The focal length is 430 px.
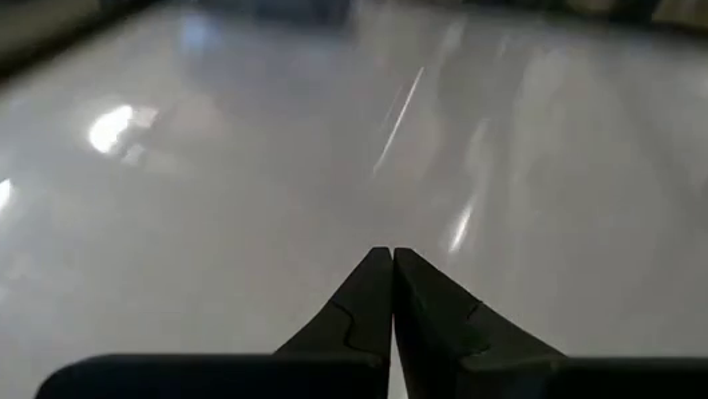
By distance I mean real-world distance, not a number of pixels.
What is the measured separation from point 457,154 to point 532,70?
0.551 ft

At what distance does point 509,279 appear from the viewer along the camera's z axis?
0.239 metres

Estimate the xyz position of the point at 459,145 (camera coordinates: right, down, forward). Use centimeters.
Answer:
(8.0, -4.1, 32.6)

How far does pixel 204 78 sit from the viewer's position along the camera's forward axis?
381 millimetres

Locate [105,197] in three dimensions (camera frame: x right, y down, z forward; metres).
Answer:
(-0.156, -0.001, 0.270)

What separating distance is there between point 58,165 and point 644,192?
0.401 metres

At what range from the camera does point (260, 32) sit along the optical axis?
1.482 feet

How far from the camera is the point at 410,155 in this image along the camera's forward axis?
314mm

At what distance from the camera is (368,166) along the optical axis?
0.994ft

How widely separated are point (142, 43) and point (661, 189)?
0.468m

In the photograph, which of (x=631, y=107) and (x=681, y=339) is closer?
(x=681, y=339)

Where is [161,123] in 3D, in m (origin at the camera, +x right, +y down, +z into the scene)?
(-0.147, -0.058, 0.330)

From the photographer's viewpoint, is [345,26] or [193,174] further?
[345,26]

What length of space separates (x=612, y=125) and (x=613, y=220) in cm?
11.9

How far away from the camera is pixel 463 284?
23.5cm

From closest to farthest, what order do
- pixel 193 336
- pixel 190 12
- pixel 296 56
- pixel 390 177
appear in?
pixel 193 336 → pixel 390 177 → pixel 296 56 → pixel 190 12

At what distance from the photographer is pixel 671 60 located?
449 mm

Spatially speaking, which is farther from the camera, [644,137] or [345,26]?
[345,26]

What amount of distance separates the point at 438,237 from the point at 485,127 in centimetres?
12.9

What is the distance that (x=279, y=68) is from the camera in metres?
0.399

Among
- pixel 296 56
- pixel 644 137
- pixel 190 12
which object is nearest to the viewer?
pixel 644 137

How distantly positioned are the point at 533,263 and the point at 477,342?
8.07 inches

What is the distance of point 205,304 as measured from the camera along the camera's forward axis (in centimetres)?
21.9
